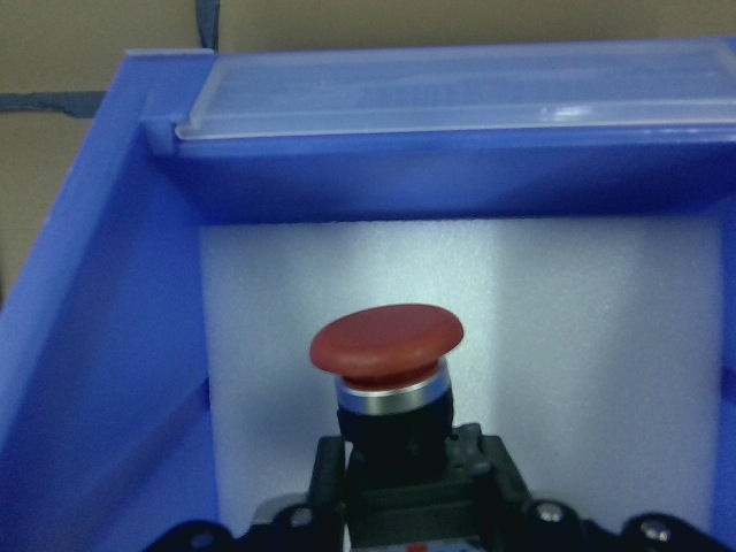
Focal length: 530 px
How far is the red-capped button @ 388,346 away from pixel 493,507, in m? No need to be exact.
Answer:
Estimated: 0.05m.
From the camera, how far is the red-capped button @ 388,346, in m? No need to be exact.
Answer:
It's roughly 0.14m from the lens.
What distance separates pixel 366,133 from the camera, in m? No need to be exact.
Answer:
I'd say 0.14m.
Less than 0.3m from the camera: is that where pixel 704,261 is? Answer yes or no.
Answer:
yes
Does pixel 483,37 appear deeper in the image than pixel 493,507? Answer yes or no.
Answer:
yes
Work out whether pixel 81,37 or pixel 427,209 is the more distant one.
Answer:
Pixel 81,37, it's more distant.
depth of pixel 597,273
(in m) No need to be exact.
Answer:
It's about 0.18m away.
